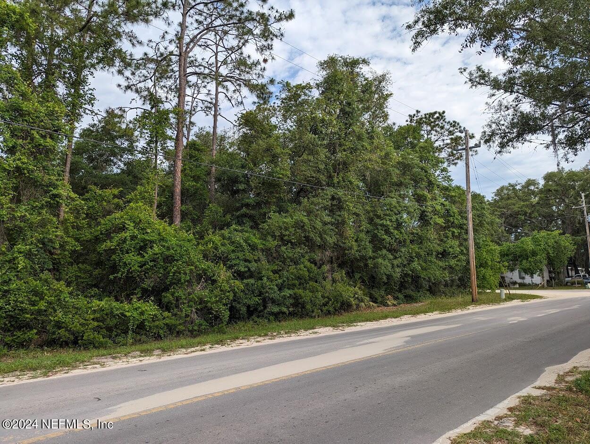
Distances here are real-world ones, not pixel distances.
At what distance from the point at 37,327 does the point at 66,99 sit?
10892 millimetres

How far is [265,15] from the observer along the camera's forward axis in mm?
17016

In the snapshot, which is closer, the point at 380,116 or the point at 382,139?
the point at 382,139

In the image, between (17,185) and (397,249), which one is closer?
(17,185)

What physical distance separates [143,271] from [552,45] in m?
12.3

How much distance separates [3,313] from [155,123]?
11.1m

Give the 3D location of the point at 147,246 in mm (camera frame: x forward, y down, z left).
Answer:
(12289, 839, 5143)

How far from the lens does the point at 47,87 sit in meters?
15.2

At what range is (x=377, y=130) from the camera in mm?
22750

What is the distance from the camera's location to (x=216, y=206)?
66.8ft

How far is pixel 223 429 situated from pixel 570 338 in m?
10.3

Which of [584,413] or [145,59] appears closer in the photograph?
[584,413]

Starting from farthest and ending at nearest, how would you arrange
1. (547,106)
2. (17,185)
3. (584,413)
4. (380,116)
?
(380,116) → (17,185) → (547,106) → (584,413)

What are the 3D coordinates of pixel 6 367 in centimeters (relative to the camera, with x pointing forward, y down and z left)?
(767, 316, 627)

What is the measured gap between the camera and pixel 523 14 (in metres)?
6.46

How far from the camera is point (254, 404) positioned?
4887 mm

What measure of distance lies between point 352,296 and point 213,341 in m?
9.31

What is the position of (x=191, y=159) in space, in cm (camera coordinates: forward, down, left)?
(2309, -411, 676)

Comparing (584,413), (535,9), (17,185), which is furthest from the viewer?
(17,185)

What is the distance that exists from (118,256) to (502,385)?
11269mm

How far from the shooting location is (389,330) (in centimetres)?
1218

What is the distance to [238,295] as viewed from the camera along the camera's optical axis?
13.8m

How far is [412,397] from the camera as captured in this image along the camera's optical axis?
16.8 feet
